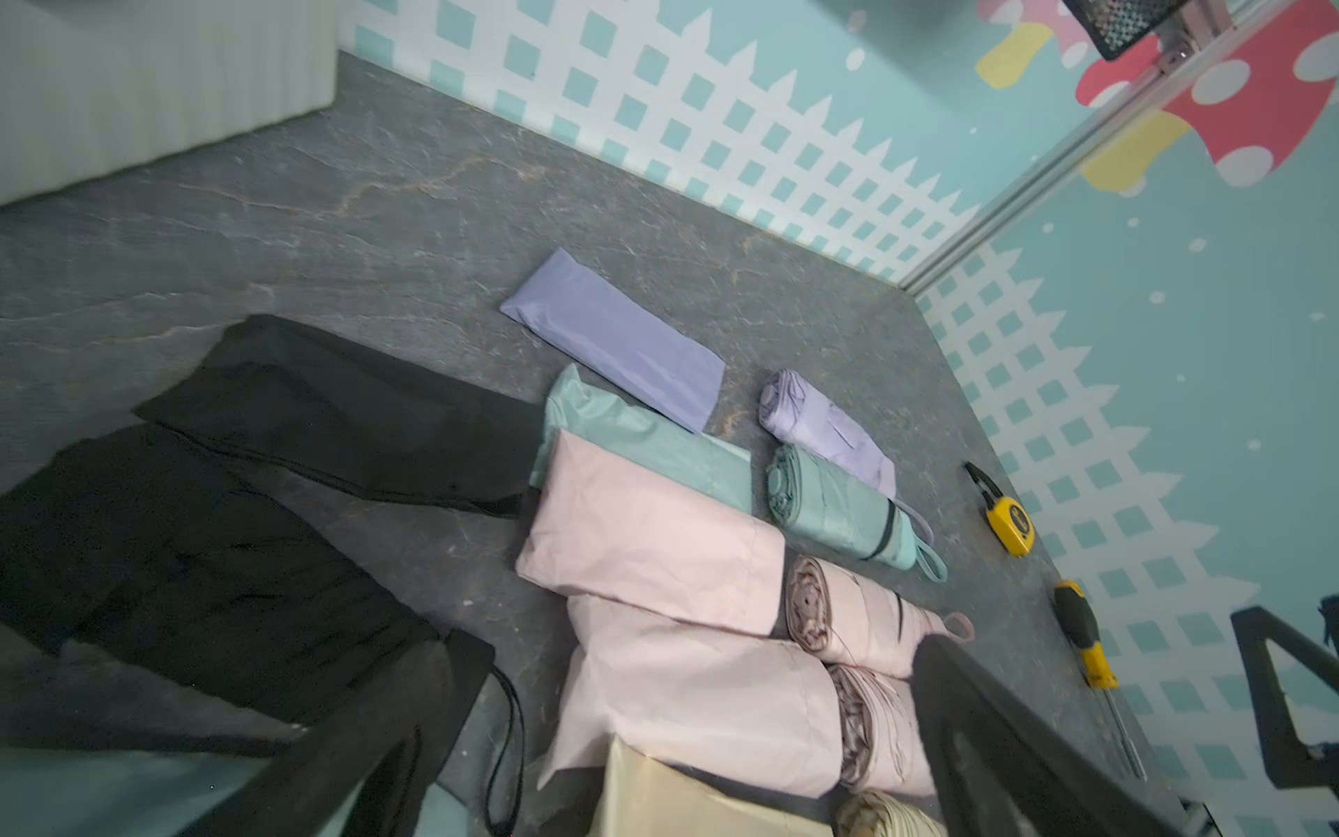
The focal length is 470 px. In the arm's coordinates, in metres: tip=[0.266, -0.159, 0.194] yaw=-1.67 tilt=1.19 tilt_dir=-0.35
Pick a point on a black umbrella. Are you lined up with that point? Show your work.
Black umbrella: pixel (181, 567)
Going straight down, the gripper lands at: (474, 736)
Error right in the picture ≈ -0.121 m
Error up in the picture ≈ 0.041 m
Picture right, in the arm's axes = (cos(yaw), sin(yaw)) = (cos(-1.67), sin(-1.67)) = (-0.099, -0.995)
Picture up, in the arm's axes = (-sin(yaw), cos(yaw)) = (0.995, -0.099)
Move = error right * picture right + error up * picture up = -0.121 * (-0.099, -0.995) + 0.041 * (0.995, -0.099) = (0.053, 0.116) m
Target = tip + move = (0.266, -0.159) + (0.053, 0.116) = (0.319, -0.043) m
Distance to move = sqrt(0.053^2 + 0.116^2) = 0.128 m
Lined up (within 0.02 m)? 0.128 >= 0.02, so no
